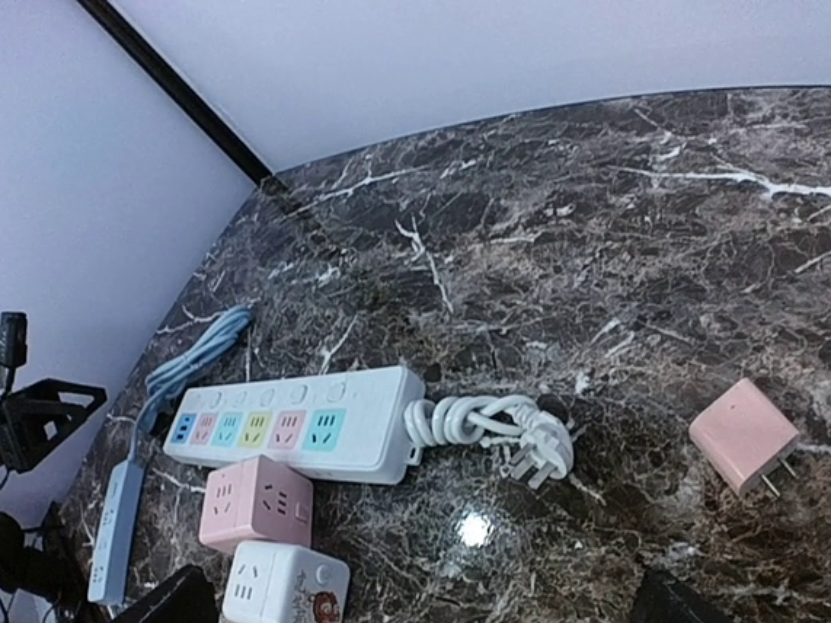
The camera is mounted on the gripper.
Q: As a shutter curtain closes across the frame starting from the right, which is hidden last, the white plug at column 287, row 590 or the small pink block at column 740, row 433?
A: the white plug
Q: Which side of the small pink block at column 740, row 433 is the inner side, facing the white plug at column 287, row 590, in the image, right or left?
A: left
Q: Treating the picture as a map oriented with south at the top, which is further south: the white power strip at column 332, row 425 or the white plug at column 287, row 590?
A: the white power strip
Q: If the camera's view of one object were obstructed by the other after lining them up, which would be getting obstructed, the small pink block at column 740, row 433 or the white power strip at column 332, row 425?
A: the white power strip
